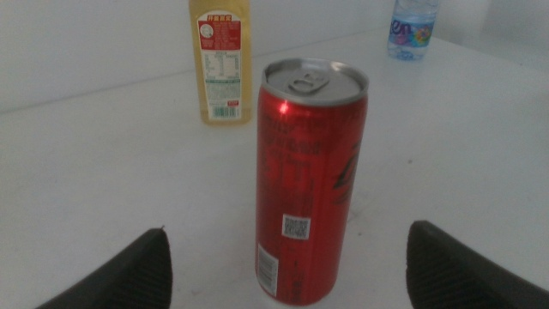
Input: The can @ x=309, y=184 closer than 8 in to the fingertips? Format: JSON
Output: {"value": true}
